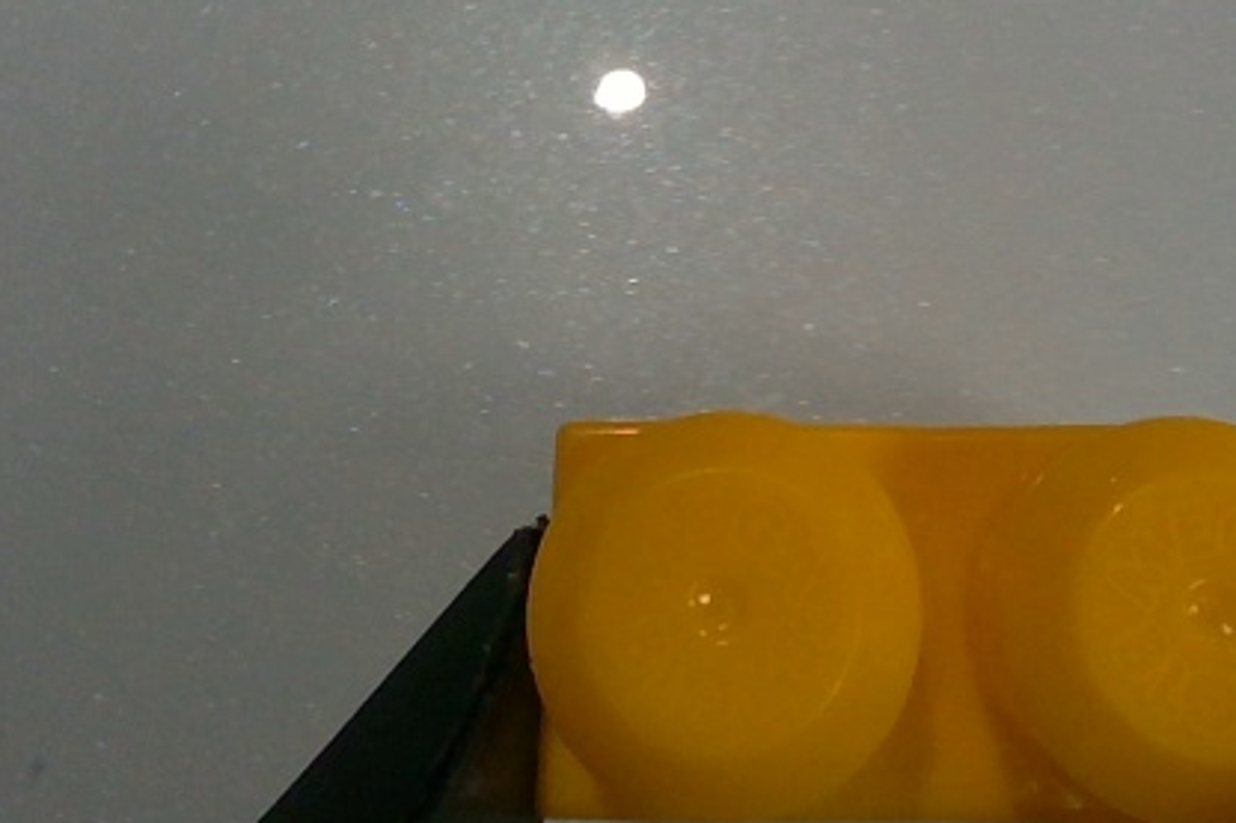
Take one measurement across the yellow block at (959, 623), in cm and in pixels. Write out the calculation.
Real size ≈ 2.7 cm
Opposite edges: (957, 819), (962, 429)
Size in the image = √((962 − 957)² + (819 − 429)²) = 390 px
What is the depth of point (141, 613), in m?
0.138
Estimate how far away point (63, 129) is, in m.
0.159
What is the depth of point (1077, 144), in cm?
16.0
